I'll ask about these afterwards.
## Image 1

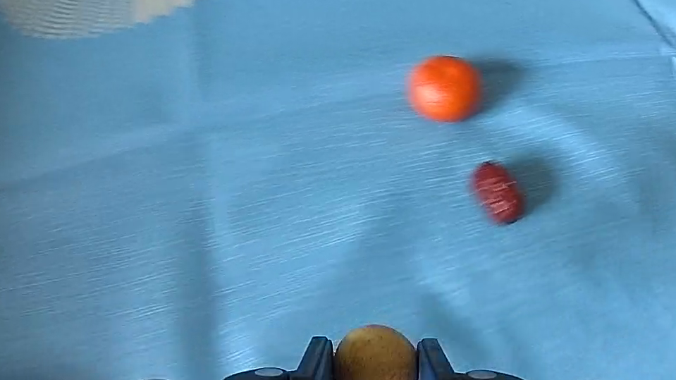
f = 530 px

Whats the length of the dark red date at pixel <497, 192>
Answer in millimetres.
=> It's about 31 millimetres long.
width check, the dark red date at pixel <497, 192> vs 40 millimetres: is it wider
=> Nope.
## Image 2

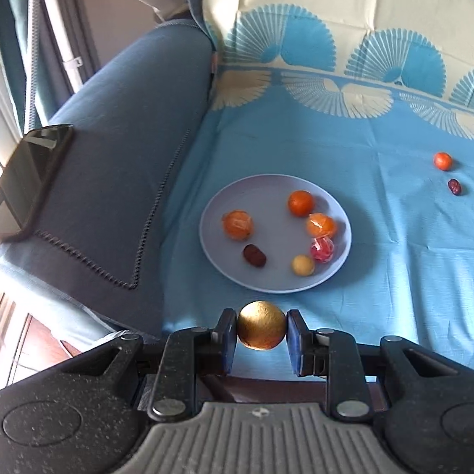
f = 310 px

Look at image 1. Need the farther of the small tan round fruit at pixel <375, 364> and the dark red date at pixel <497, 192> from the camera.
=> The dark red date.
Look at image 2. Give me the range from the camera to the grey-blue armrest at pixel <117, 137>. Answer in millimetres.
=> I'd estimate 331 millimetres.
